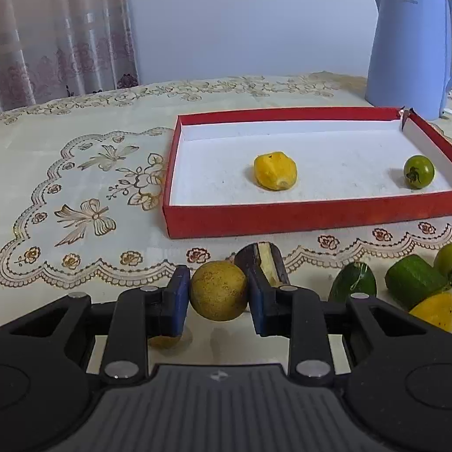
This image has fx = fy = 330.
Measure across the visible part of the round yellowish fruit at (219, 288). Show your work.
Physical span ~ 2.7 cm
Endpoints: (219, 260), (219, 321)
Apparent span = 321 - 260 = 61 px
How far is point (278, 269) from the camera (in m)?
0.195
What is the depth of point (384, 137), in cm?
39.4
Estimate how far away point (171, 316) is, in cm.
10.3
